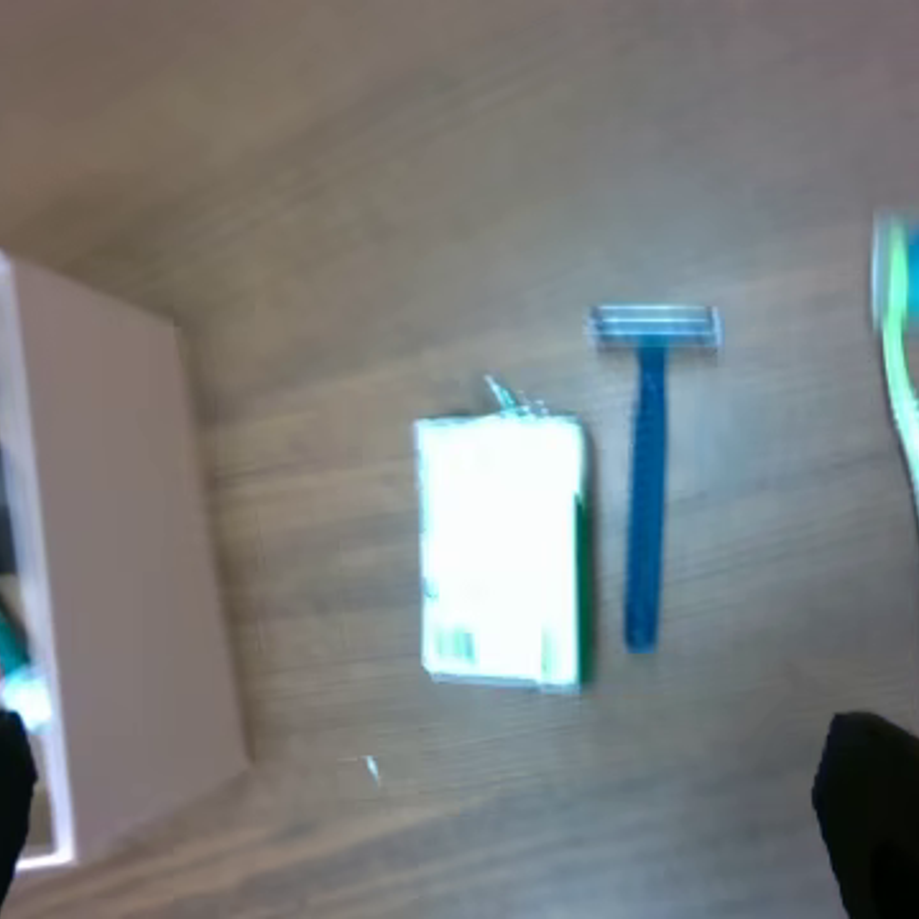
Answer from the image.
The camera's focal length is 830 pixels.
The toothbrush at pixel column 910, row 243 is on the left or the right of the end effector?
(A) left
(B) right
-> (B) right
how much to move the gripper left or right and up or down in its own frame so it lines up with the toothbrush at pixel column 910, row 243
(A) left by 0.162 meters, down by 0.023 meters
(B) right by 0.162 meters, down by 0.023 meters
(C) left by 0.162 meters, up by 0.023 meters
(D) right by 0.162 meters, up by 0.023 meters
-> (D) right by 0.162 meters, up by 0.023 meters
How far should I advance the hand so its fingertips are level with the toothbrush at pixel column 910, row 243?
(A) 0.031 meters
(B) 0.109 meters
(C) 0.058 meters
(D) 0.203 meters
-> (D) 0.203 meters
